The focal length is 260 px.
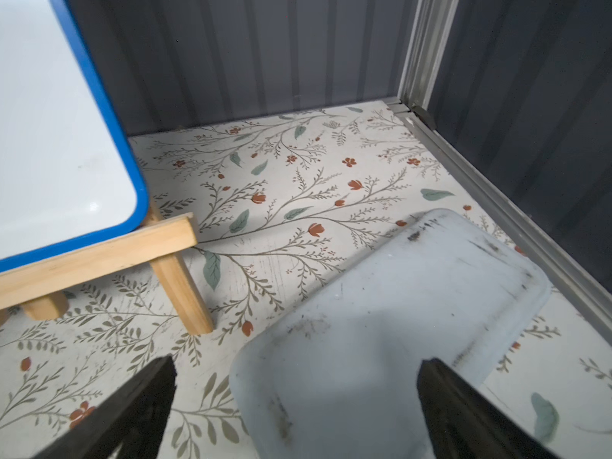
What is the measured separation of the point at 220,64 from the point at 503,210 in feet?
1.346

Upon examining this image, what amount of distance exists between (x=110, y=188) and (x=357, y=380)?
15.5 cm

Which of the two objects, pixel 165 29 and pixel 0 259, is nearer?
pixel 0 259

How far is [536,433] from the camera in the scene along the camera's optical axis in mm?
148

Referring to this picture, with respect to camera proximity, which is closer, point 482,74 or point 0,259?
point 0,259

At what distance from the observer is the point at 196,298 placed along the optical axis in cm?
16.9

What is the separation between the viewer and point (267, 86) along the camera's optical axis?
1.291 ft

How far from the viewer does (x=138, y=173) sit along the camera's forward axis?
12.7 cm

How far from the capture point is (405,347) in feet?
0.481

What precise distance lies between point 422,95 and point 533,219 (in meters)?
0.244

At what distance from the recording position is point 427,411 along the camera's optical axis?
9.0 cm

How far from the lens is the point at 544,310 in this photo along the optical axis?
7.53 inches

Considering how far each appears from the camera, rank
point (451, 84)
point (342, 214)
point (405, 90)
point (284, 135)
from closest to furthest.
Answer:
point (342, 214) < point (284, 135) < point (451, 84) < point (405, 90)

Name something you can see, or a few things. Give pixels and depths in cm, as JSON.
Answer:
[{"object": "pale blue-grey tray", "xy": [399, 318], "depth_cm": 15.7}]

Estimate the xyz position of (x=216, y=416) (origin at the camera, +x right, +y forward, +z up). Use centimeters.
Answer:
(-5.4, 15.3, -10.4)

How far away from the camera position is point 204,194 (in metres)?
0.280

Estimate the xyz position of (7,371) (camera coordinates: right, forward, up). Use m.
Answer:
(-0.203, 0.169, -0.090)

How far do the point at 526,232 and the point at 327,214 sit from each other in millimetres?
226
